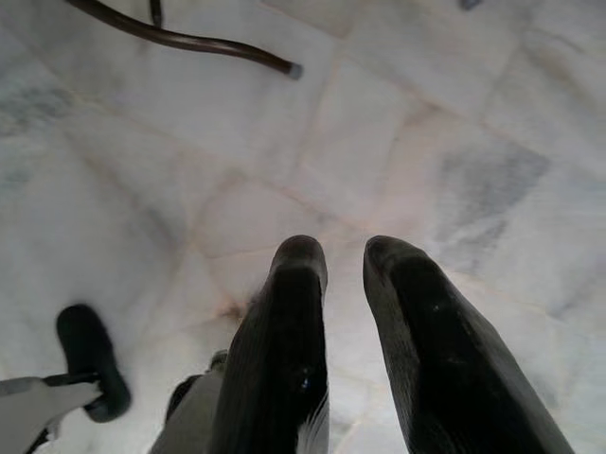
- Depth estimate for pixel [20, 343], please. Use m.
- 0.646 metres.
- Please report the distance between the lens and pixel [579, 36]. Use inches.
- 30.0 inches.
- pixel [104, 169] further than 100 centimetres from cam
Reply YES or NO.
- NO.
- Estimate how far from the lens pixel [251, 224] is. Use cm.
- 66.1 centimetres.
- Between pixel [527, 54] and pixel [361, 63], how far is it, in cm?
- 33.1 centimetres.
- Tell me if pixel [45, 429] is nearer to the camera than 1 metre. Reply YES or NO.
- YES.
